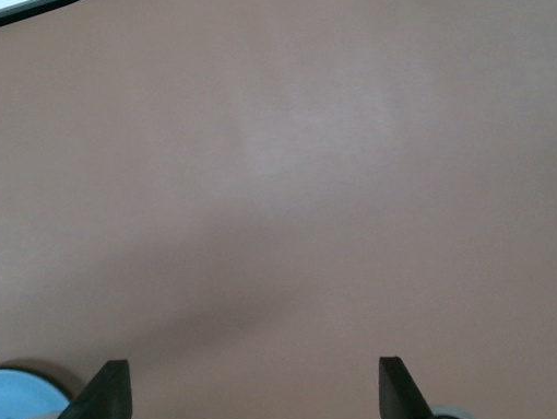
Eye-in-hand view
Input: Give an estimate of the distance between the spot at (464, 3) and the spot at (353, 379). Give it in m.
Output: Just about 0.522 meters.
Input: depth from camera for the spot at (415, 219)
Give it in m.
Output: Estimated at 0.563 meters.
Input: depth of the spot at (353, 379)
Give it in m.
Output: I'd say 0.570 meters.
